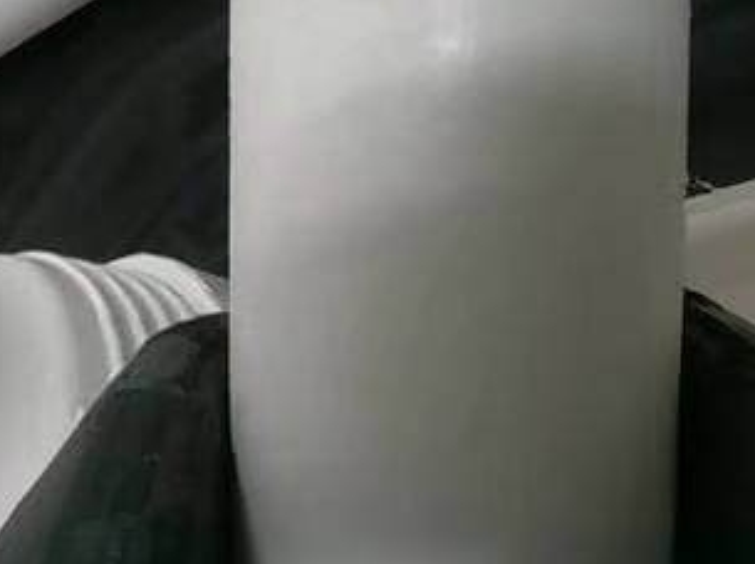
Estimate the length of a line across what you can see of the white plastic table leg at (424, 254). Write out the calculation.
Real size ≈ 3.3 cm
Endpoints: (234, 252), (679, 257)
Apparent size = √((679 - 234)² + (257 - 252)²) = 445 px
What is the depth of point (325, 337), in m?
0.069
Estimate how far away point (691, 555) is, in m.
0.078
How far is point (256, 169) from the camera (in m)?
0.074
